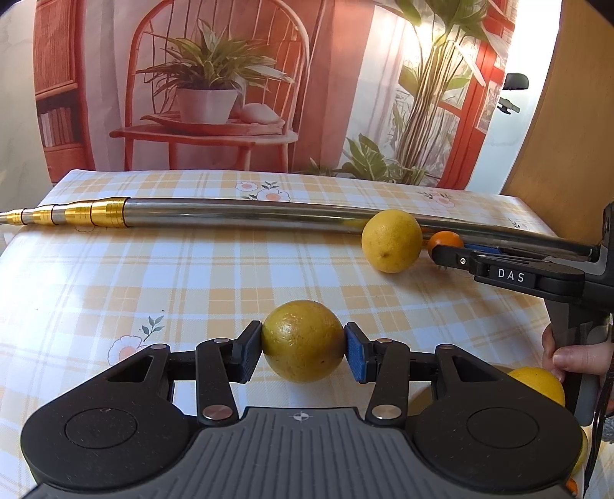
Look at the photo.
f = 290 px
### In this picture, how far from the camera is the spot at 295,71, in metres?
about 0.518 m

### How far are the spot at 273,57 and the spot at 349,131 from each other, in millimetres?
about 249 mm

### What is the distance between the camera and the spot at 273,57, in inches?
about 19.3 in

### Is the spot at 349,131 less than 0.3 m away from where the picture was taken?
no

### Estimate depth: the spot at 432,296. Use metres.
about 0.245 m

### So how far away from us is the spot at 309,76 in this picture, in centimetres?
about 52.9 cm

